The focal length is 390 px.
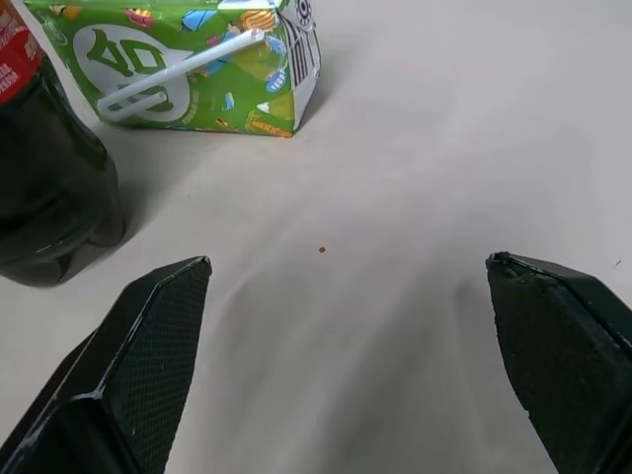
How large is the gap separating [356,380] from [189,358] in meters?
0.049

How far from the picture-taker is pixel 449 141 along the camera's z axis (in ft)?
0.547

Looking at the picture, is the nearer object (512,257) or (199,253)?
(512,257)

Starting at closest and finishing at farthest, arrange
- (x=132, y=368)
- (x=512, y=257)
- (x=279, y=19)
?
(x=132, y=368), (x=512, y=257), (x=279, y=19)

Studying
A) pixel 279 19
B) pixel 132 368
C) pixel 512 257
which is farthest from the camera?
pixel 279 19

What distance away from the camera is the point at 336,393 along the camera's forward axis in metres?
0.108

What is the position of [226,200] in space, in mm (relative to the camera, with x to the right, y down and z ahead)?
(-33, -14, 155)

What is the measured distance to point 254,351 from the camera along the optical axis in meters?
0.116

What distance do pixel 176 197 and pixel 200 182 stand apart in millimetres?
12

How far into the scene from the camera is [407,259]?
0.132 m

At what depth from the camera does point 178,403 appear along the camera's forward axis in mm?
76

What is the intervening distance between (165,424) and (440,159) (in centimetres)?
13.8

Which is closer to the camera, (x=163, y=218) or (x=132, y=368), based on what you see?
(x=132, y=368)

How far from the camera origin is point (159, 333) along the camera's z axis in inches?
2.75

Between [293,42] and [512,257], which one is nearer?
[512,257]

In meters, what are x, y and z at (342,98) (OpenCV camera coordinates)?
(0.016, -0.068, 0.192)

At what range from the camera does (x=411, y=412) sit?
0.102 m

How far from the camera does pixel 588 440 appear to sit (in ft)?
0.203

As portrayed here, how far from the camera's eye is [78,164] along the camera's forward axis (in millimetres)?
123

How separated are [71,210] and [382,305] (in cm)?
10.4

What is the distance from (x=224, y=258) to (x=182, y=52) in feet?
0.265

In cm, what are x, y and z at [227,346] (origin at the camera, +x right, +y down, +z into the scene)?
(-2.5, 3.3, 11.7)

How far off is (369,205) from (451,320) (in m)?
0.053
